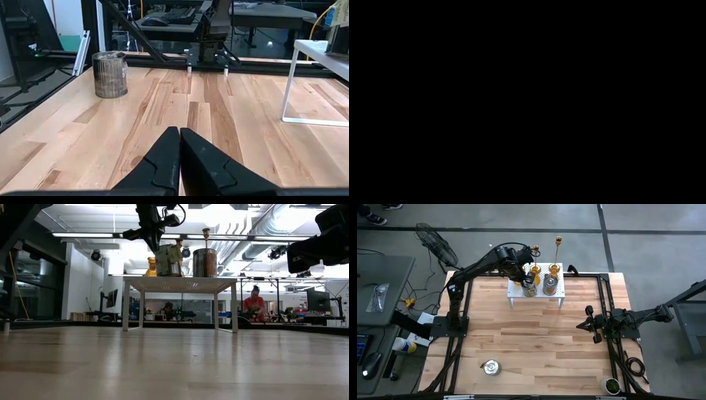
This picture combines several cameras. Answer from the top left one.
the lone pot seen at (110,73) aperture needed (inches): 3
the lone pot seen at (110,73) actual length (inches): 4
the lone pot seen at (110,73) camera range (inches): 21
